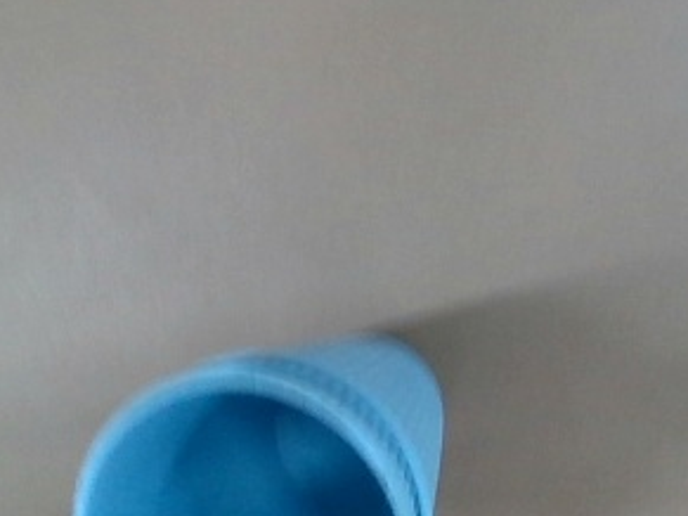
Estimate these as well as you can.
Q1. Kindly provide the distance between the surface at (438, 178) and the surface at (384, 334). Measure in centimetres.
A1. 5.9 cm.

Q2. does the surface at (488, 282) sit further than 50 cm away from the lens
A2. No.

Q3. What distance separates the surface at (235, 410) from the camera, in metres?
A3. 0.283 m.

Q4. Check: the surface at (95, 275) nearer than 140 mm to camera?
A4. No.

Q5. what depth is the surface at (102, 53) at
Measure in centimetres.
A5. 34.0 cm.

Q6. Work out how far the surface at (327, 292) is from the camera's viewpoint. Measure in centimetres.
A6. 32.9 cm.

